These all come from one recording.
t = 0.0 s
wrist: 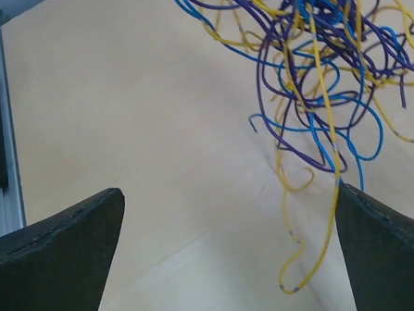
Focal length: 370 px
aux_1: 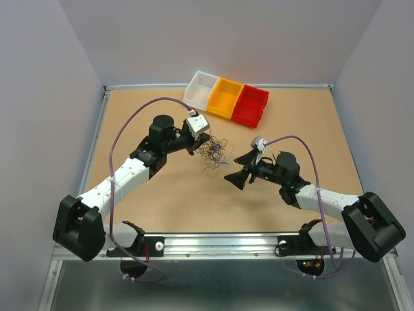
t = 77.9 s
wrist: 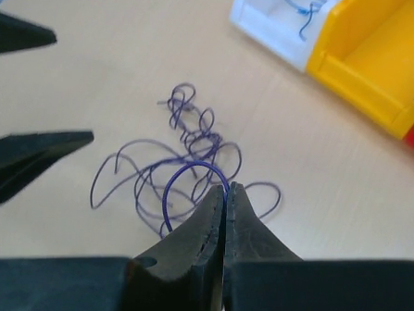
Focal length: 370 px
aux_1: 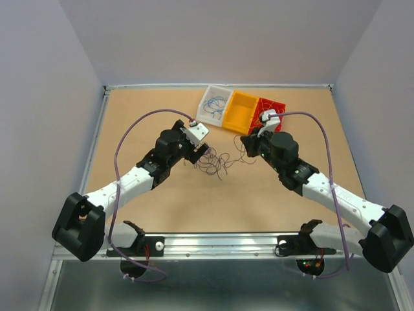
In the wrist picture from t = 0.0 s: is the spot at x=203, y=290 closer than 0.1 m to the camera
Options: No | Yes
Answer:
No
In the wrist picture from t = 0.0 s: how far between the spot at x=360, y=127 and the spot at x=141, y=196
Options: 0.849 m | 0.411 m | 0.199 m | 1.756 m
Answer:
0.199 m
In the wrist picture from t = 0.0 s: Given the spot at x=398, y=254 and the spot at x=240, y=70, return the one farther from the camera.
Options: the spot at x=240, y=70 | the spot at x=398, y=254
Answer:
the spot at x=240, y=70
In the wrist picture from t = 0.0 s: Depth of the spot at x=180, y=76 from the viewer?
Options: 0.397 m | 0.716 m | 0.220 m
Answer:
0.397 m
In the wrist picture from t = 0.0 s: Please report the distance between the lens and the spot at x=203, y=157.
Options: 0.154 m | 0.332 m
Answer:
0.332 m
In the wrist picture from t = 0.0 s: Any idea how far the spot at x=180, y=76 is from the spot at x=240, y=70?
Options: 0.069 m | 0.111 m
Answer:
0.069 m
